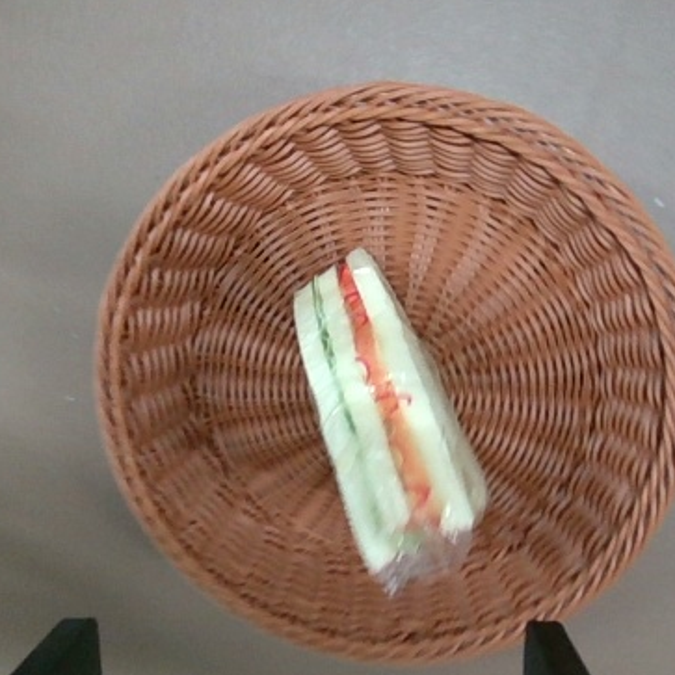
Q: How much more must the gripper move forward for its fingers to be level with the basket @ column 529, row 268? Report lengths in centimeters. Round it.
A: about 22 cm
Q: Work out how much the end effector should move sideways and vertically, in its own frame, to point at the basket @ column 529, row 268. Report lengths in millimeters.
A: 93 mm right, then 84 mm up
